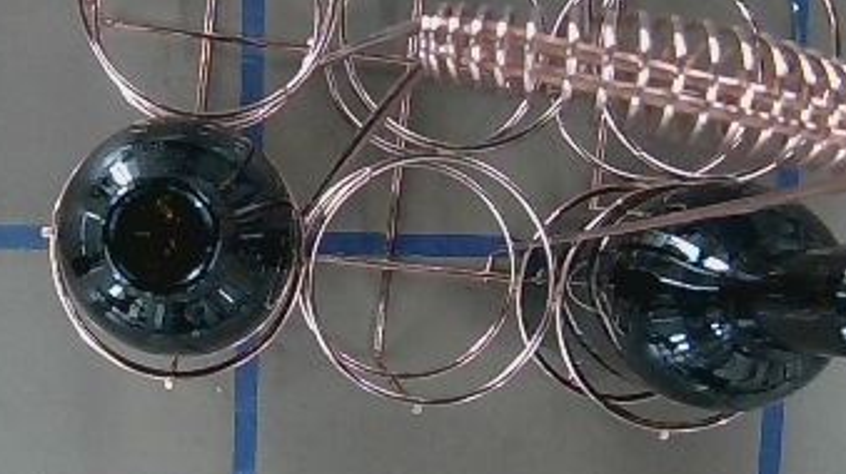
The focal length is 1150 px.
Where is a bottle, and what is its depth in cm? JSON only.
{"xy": [178, 235], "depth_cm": 24.6}
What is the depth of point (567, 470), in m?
0.522
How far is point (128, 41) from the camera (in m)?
0.494
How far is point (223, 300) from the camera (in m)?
0.330
